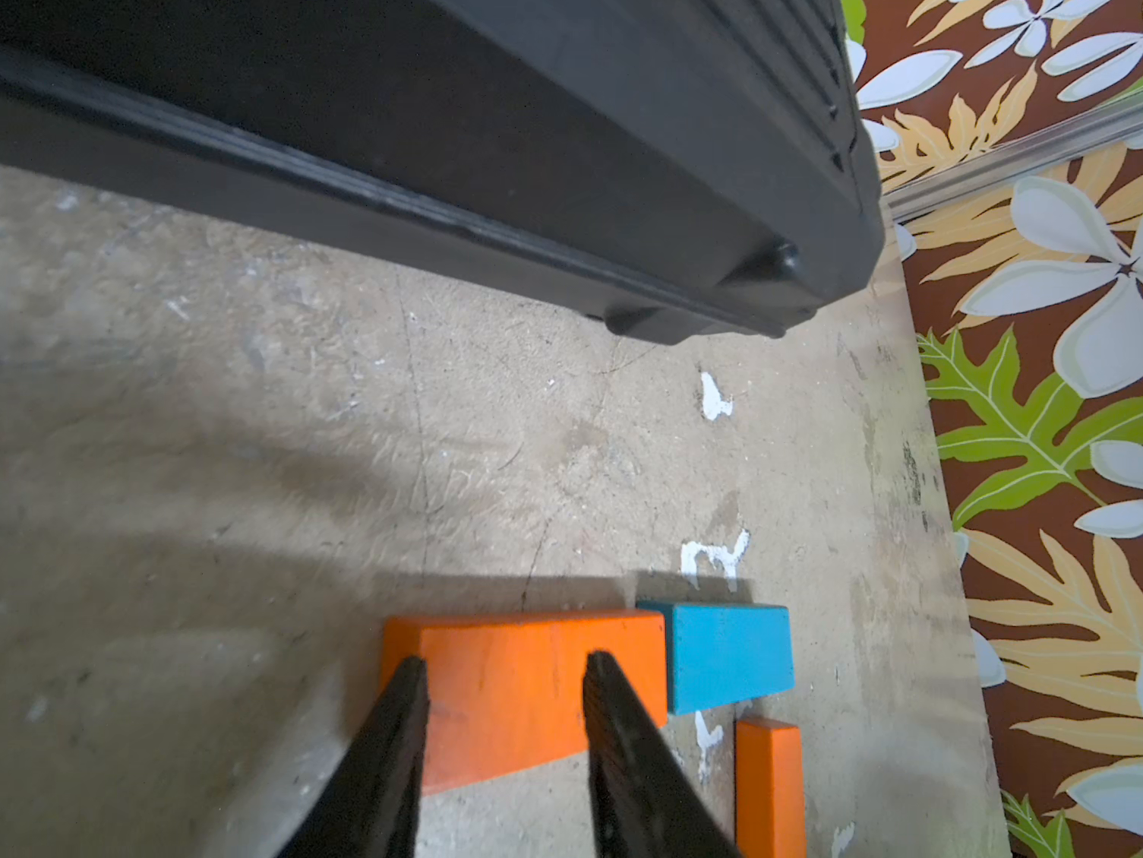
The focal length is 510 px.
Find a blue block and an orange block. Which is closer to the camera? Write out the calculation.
Blue block: pixel (727, 644), depth ~ 17.9 cm
Orange block: pixel (505, 663), depth ~ 11.5 cm
Comparison: 11.5 < 17.9
Closer: orange block
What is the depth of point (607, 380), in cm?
18.3
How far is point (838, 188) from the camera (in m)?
0.134
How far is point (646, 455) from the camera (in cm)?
19.1
